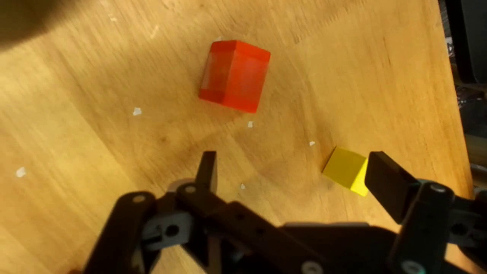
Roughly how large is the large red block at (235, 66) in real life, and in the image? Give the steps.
Physical size: about 3.9 cm
Edge pixels: (226, 106), (242, 42)
Size in pixels = sqrt((242 - 226)^2 + (106 - 42)^2) = 66 px
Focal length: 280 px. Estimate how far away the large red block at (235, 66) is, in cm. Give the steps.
Depth = focal length * physical size / size in pixels = 280 * 3.9 / 66 = 16.5 cm
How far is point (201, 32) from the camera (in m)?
0.188
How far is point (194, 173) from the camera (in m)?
0.208
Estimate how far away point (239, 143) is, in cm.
21.4
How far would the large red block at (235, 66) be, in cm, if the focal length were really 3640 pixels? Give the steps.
Depth = focal length * physical size / size in pixels = 3640 * 3.9 / 66 = 215.1 cm
